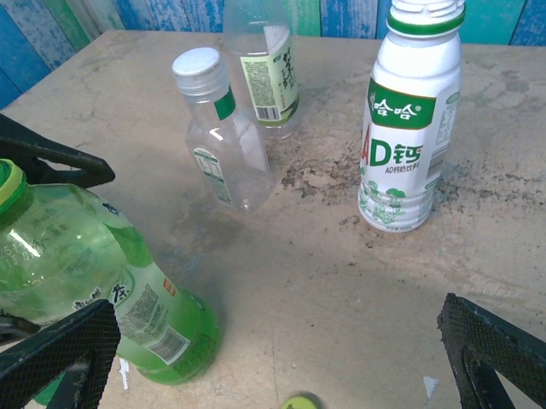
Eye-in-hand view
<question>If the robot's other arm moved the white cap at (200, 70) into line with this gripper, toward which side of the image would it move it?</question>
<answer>Right</answer>
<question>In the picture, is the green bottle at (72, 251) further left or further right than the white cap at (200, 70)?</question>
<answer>Left</answer>
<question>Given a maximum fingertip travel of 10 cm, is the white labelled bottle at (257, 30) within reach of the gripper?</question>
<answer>Nope</answer>
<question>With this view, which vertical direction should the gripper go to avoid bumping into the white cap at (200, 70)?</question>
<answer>Down</answer>
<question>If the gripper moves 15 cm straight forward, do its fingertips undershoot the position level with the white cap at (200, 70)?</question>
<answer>Yep</answer>
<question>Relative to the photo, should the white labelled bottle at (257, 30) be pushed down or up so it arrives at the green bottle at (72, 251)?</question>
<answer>Down</answer>
